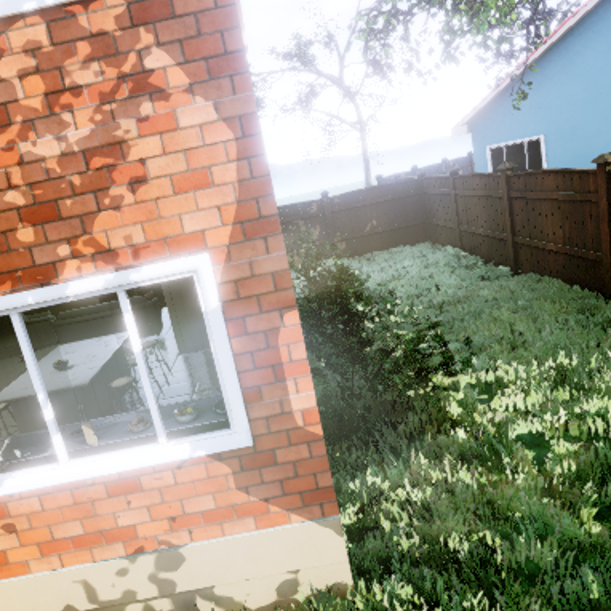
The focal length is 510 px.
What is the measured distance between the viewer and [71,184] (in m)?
3.13

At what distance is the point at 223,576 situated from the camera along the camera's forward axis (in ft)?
12.7

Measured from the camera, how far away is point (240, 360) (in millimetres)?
3496

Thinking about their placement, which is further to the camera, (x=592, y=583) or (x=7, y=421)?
(x=7, y=421)

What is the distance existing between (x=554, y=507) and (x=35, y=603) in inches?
168

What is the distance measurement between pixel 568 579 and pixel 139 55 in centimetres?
444

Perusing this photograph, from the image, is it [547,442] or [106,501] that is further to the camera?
[547,442]

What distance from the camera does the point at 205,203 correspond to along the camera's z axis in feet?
10.6

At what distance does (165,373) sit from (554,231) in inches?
311

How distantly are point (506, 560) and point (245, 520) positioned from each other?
200 cm

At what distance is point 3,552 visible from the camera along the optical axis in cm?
368

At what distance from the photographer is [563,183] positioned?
9.75 m

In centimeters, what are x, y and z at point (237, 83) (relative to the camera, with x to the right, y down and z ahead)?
(-42, -135, 309)

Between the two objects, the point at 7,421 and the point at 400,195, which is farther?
the point at 400,195

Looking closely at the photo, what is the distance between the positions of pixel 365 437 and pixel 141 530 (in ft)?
8.98

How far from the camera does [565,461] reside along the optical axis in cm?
528

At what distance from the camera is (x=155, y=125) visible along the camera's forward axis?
10.2 ft

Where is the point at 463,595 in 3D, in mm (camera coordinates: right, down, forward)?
(1116, 2082, 3790)

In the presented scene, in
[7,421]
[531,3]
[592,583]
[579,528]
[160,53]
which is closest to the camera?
[160,53]

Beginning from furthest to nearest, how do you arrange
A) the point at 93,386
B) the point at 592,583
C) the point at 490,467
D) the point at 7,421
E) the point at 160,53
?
1. the point at 7,421
2. the point at 93,386
3. the point at 490,467
4. the point at 592,583
5. the point at 160,53

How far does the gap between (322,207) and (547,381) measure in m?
12.4

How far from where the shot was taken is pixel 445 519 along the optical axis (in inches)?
181

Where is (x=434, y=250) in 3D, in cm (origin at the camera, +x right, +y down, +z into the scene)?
(409, -181, 1687)
